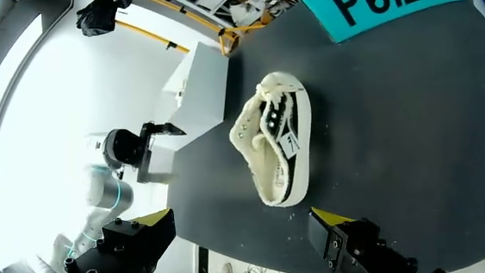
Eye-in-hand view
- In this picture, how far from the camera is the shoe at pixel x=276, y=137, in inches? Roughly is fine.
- Approximately 10 inches
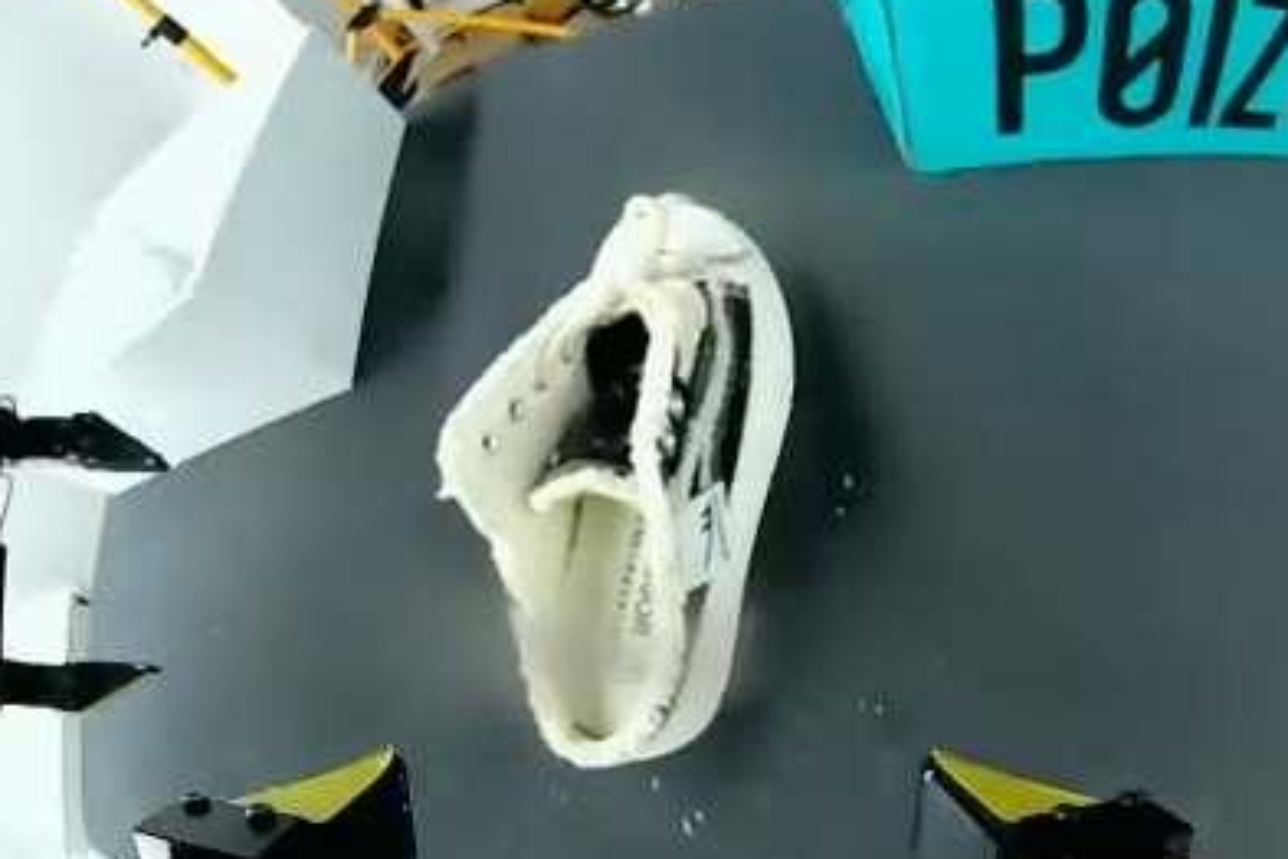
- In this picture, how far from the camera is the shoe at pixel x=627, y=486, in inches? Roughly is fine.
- Approximately 10 inches
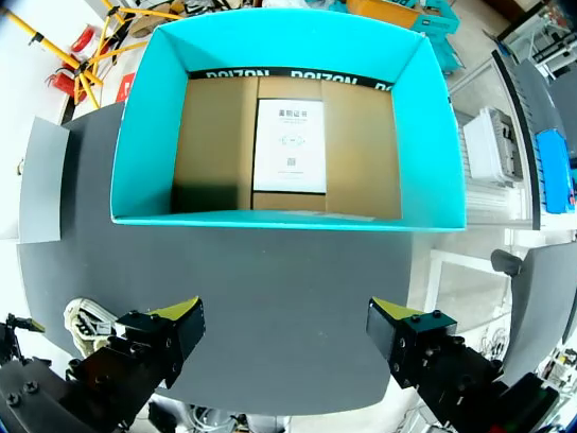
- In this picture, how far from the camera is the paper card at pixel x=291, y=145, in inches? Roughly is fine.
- Approximately 14 inches
